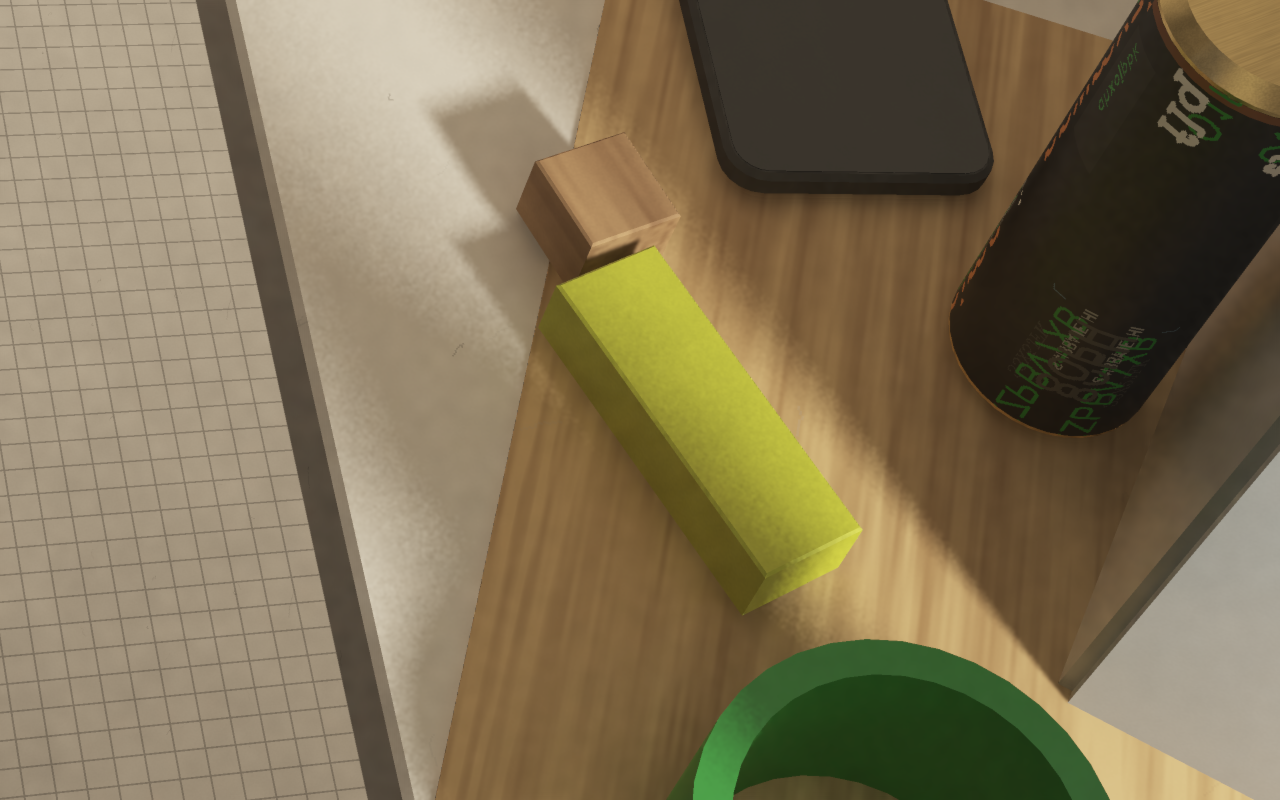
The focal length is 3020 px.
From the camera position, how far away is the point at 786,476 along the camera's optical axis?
678 millimetres

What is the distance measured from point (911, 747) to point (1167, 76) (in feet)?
0.498

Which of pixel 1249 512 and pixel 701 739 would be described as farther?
pixel 701 739

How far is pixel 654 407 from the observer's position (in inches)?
26.69

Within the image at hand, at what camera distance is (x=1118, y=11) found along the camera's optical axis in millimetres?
815

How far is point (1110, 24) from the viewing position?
0.812 metres

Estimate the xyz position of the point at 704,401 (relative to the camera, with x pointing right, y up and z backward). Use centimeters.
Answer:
(1.5, 0.0, -68.3)

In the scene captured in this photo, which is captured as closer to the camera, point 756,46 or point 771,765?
point 771,765

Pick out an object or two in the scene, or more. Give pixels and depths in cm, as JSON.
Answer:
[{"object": "block", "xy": [595, 206], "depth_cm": 70.2}]

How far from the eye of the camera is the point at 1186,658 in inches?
25.95

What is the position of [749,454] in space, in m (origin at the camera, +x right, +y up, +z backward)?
(0.025, -0.012, -0.678)

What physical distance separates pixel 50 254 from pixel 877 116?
764mm

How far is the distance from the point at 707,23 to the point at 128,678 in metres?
0.659

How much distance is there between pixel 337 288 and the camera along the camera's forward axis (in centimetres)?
69.6

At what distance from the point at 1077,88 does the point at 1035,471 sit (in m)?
0.125

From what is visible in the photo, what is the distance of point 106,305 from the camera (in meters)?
1.435

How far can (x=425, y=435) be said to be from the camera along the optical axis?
2.234 feet

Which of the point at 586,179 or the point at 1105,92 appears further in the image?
the point at 586,179
